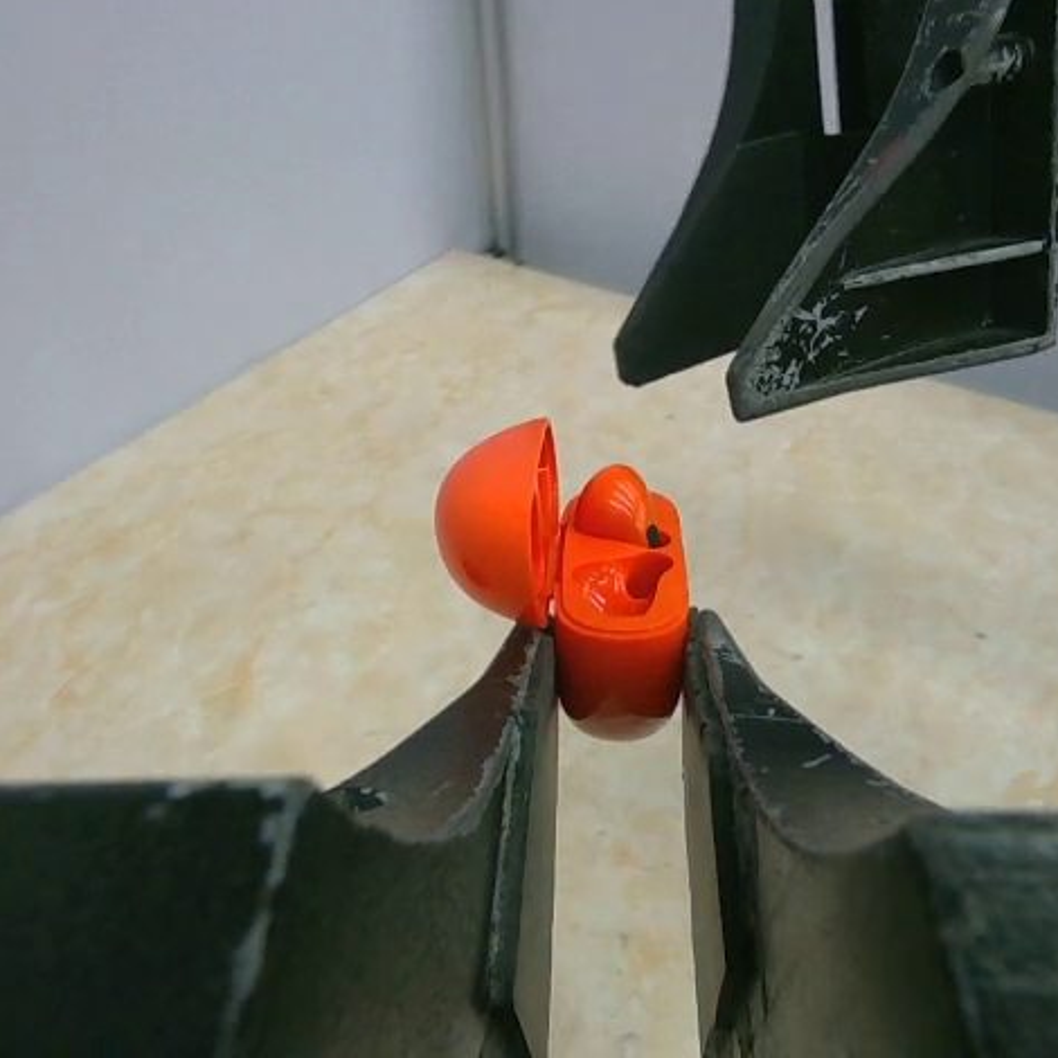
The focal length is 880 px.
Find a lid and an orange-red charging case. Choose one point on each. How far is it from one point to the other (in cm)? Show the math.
Lid: pixel (498, 507), depth ~ 12.4 cm
Orange-red charging case: pixel (597, 568), depth ~ 13.6 cm
Difference in the image plane ~ 1.6 cm
Depth difference = 13.6 - 12.4 = 1.2 cm
Distance = sqrt(difference in the image plane**2 + depth difference**2) = sqrt(1.6**2 + 1.2**2) = 2.0 cm
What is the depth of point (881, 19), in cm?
21.6
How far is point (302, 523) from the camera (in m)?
0.60
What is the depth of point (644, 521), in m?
0.14
